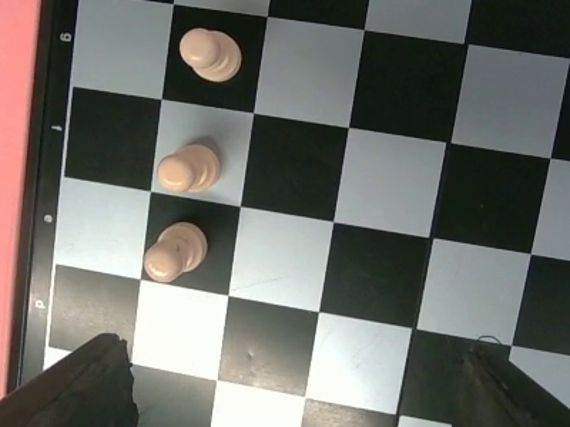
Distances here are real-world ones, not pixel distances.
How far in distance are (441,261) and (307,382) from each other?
6.2 centimetres

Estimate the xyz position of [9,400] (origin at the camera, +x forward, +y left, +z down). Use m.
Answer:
(0.067, 0.033, 0.022)

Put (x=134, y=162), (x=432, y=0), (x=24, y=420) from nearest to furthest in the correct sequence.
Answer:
(x=24, y=420) < (x=432, y=0) < (x=134, y=162)

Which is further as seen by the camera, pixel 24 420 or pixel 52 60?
pixel 52 60

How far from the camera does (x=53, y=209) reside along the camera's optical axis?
0.197 metres

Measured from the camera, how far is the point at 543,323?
184 millimetres

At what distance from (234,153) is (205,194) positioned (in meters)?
0.017

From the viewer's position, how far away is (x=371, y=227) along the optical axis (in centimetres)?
18.5

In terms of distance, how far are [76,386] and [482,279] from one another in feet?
0.474

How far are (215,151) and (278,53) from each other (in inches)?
1.52

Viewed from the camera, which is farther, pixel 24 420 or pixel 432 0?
pixel 432 0

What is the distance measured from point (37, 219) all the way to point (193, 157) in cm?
6.7

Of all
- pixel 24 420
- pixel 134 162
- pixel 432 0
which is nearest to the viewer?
pixel 24 420

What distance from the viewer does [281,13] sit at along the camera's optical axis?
17.6 centimetres

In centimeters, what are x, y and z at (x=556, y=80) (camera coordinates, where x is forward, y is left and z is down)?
(17.0, -8.5, -4.2)

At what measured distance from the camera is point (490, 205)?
179 mm

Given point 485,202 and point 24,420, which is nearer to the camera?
point 24,420

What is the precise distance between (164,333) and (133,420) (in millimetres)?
107

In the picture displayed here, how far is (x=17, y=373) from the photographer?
0.210 metres

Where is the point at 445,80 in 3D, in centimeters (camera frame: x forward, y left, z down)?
(17.4, -5.1, -4.2)

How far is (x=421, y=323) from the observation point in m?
0.189

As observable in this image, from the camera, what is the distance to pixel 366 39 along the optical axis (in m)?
0.175

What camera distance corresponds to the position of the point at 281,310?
0.636ft
